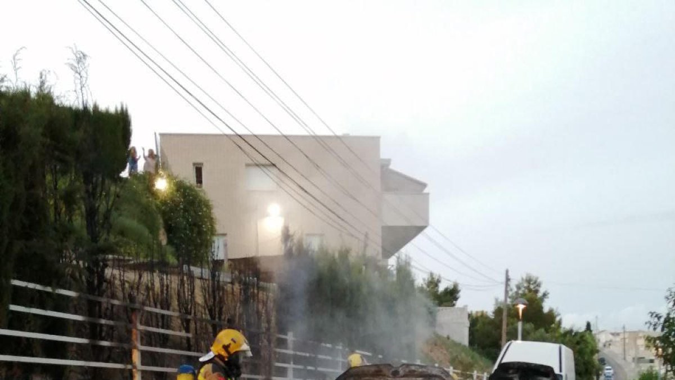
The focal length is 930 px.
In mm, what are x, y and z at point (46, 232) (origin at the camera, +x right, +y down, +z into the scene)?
(-3718, 539, 11891)

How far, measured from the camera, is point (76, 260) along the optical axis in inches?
518

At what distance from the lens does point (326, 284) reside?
82.3ft

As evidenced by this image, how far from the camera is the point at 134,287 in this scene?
15070mm

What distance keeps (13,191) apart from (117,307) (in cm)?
391

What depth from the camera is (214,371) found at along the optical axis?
27.1 feet

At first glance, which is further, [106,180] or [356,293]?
[356,293]

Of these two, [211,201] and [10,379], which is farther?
[211,201]

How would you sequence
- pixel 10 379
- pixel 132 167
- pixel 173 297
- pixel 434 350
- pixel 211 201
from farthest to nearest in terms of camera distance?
pixel 434 350 → pixel 211 201 → pixel 132 167 → pixel 173 297 → pixel 10 379

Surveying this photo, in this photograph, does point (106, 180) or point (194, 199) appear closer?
point (106, 180)

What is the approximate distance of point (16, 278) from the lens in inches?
456

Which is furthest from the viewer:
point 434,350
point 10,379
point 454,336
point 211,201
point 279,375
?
point 454,336

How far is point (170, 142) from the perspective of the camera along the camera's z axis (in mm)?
38094

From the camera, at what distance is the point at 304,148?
38625 mm

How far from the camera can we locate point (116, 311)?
47.1ft

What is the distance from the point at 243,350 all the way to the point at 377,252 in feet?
97.5

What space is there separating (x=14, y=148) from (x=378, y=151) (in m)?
29.5

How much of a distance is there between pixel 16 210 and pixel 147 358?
5.10 meters

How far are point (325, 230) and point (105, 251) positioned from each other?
960 inches

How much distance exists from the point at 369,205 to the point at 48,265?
27852 millimetres

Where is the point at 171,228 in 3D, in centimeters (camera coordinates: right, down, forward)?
(-526, 123, 2948)

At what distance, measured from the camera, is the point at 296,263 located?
23234 mm

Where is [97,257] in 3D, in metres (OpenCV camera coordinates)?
(-3.50, 0.98, 13.54)
